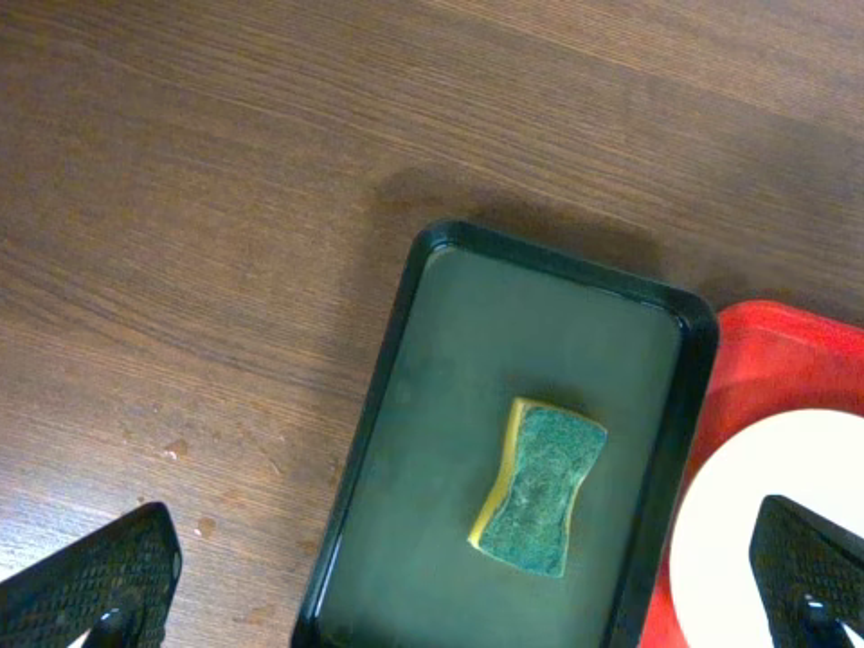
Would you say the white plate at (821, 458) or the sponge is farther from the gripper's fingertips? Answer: the white plate
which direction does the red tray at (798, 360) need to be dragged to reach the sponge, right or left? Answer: left
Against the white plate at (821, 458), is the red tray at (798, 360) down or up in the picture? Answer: up
